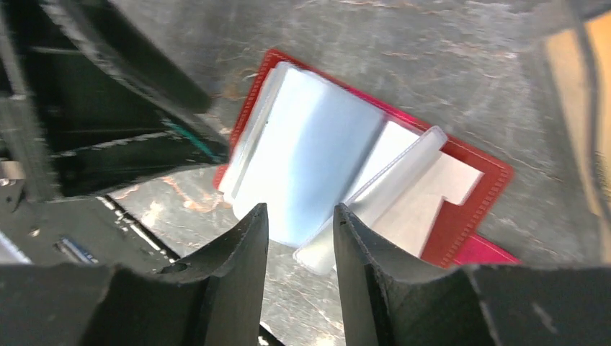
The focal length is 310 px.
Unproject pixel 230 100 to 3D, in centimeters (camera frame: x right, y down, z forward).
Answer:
(-5.1, -5.1, 21.7)

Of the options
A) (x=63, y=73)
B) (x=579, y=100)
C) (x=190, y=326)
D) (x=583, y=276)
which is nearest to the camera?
(x=583, y=276)

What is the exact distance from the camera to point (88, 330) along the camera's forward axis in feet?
0.100

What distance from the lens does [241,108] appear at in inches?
8.46

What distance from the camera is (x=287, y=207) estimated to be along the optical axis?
19.8cm

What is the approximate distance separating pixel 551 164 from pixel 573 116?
0.025m

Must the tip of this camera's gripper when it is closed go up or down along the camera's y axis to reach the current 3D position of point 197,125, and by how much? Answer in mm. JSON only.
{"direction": "up", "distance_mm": 41}

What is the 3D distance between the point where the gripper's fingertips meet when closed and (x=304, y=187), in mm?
43

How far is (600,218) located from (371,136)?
0.400 ft

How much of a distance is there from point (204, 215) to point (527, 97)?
21.9 centimetres

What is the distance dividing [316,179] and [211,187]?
8.7 cm

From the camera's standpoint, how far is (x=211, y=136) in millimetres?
159

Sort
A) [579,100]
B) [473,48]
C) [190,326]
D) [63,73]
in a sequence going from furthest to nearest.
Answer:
[473,48] → [579,100] → [63,73] → [190,326]

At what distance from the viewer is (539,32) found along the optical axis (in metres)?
0.155

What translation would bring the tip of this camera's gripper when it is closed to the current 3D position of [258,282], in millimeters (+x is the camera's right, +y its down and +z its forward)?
(-15, 21, -40)

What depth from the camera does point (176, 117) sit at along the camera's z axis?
0.143 meters

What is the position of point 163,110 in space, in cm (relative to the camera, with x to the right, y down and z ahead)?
(-6.3, -2.8, 13.9)

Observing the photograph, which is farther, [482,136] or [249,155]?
[249,155]

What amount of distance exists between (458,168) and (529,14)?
0.275 feet

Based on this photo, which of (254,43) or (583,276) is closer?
(583,276)

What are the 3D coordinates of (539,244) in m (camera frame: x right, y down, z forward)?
(0.127, 0.038, 0.167)

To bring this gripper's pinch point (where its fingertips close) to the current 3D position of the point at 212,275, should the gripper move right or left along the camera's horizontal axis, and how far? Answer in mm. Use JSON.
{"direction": "left", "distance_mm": 18}

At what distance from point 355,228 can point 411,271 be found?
0.040 metres

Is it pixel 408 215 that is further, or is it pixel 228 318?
pixel 408 215

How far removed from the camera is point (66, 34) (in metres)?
0.105

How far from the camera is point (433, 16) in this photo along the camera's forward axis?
16.9 centimetres

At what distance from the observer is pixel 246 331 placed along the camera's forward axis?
0.089 m
